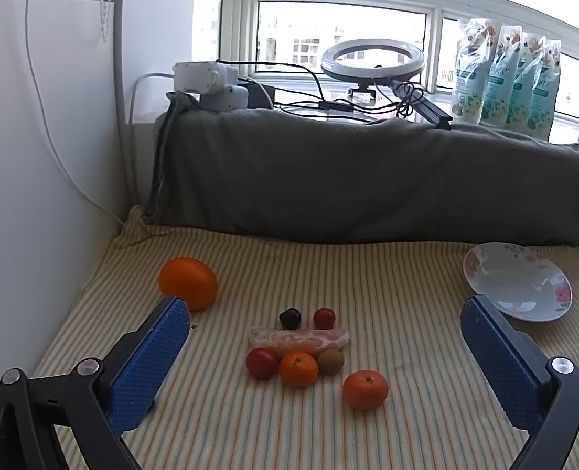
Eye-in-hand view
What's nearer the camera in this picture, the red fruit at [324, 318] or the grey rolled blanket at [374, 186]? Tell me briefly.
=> The red fruit, I think.
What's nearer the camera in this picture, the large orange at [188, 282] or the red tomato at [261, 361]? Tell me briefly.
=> The red tomato, I think.
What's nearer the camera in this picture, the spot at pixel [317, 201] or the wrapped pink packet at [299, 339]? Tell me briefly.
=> The wrapped pink packet at [299, 339], I think.
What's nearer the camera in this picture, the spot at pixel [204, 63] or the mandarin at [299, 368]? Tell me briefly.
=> The mandarin at [299, 368], I think.
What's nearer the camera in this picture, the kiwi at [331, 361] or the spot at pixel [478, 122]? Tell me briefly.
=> The kiwi at [331, 361], I think.
